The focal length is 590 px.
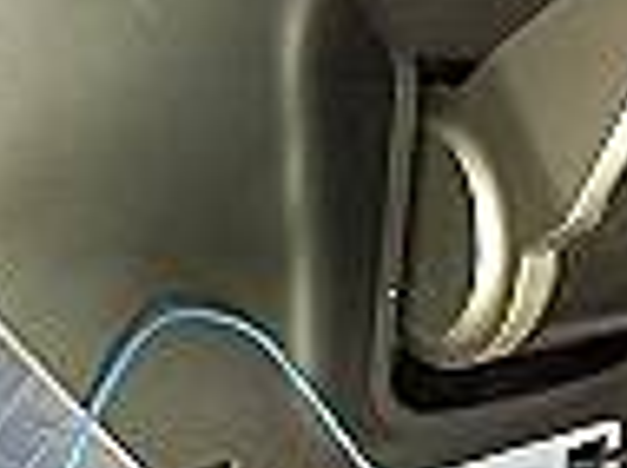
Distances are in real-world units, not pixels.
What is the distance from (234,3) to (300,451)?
21.8cm

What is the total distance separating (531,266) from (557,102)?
0.06 metres

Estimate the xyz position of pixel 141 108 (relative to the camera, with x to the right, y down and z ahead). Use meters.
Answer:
(-0.070, -0.051, 0.242)

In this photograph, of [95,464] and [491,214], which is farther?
[95,464]

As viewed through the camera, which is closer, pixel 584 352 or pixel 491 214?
pixel 491 214

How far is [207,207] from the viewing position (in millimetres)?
260

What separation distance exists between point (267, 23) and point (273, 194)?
7.4cm

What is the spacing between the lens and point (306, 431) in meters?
0.30

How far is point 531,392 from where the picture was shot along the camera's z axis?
0.34 metres

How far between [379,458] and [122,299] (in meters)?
0.17

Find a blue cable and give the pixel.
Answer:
(254, 332)

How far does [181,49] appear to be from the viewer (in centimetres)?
24.5

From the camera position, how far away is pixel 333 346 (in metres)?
0.29

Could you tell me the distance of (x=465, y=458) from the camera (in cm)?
35.2

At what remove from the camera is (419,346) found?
27.3 cm

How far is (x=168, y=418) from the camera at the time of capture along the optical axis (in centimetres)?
26.7

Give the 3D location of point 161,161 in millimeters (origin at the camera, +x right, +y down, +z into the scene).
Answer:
(-64, -30, 249)

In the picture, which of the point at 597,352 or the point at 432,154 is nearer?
the point at 432,154
